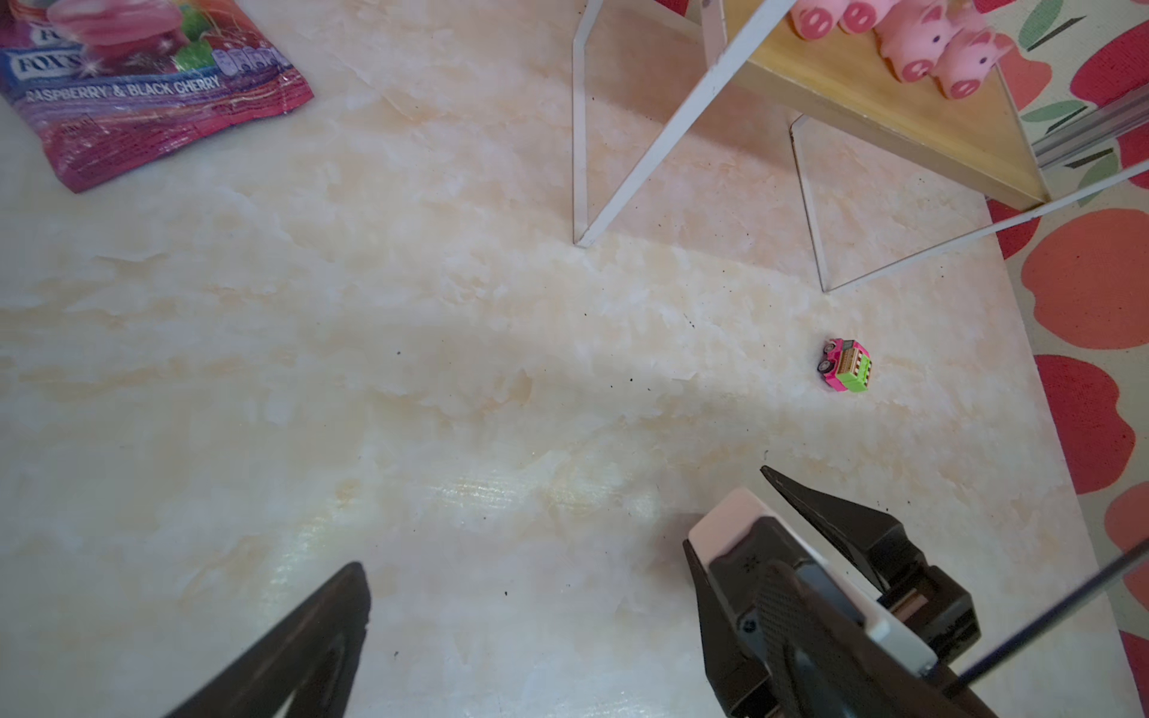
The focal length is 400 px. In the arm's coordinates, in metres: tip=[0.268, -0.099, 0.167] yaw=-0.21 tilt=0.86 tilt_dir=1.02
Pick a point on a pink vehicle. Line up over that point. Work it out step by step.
Pink vehicle: pixel (844, 367)
Going straight down, the gripper lands at: (464, 532)
Gap right in the picture ≈ 0.325 m
Gap up in the picture ≈ 0.118 m
Picture right, in the arm's axes = (cos(yaw), sin(yaw)) = (cos(-0.21), sin(-0.21)) = (0.978, -0.208)
Picture up, in the arm's axes = (-sin(yaw), cos(yaw)) = (0.208, 0.978)
Move = gap right * picture right + gap up * picture up = 0.325 * (0.978, -0.208) + 0.118 * (0.208, 0.978) = (0.342, 0.048) m
Target = tip + move = (0.268, -0.099) + (0.342, 0.048) = (0.610, -0.051) m
Length of the move = sqrt(0.342^2 + 0.048^2) = 0.345 m
Lined up before moving (within 0.02 m)? 0.345 >= 0.02, so no
